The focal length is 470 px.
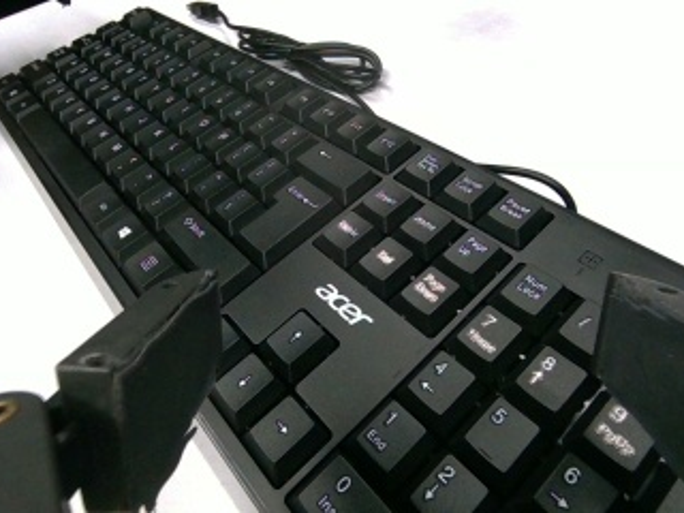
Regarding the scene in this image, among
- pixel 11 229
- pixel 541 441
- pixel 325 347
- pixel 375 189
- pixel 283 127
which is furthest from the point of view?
pixel 11 229

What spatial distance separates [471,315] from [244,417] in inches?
2.74

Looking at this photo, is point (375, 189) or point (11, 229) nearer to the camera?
point (375, 189)

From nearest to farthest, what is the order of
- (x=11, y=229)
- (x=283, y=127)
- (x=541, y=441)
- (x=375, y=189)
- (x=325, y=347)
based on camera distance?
(x=541, y=441), (x=325, y=347), (x=375, y=189), (x=283, y=127), (x=11, y=229)

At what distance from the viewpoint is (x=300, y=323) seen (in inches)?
5.58

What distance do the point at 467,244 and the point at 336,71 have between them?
155 mm

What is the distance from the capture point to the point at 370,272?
14.7cm

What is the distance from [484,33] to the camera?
269 mm

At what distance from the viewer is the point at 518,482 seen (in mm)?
104

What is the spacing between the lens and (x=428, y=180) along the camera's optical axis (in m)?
0.165

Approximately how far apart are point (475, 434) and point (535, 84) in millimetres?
182

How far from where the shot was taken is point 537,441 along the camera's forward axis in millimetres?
107

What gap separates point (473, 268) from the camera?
13.8 centimetres

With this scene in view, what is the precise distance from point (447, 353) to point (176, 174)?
0.142 m

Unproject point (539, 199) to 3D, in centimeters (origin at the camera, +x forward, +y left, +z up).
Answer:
(15.1, -6.6, 1.9)

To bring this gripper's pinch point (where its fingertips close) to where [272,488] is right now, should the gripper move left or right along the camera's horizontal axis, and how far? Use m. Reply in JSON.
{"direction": "left", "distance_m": 0.031}

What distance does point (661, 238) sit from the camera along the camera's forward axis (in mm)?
150

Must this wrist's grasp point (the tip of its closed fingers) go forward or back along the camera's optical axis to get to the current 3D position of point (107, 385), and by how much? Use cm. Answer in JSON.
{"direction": "back", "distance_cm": 5.1}

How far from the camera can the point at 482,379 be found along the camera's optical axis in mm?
121

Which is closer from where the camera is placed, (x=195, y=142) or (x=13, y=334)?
(x=13, y=334)

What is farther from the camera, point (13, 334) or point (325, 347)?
point (13, 334)

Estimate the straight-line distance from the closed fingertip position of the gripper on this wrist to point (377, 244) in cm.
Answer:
4.9

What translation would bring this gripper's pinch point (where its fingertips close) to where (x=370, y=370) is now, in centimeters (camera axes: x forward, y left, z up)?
(1.8, 0.5, -2.5)

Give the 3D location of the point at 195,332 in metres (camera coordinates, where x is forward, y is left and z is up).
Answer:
(0.082, 0.025, -0.013)

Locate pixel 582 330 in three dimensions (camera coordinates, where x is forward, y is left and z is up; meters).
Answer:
(0.119, -0.063, -0.019)

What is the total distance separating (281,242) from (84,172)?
0.399 feet

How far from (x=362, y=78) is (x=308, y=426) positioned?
0.186 metres
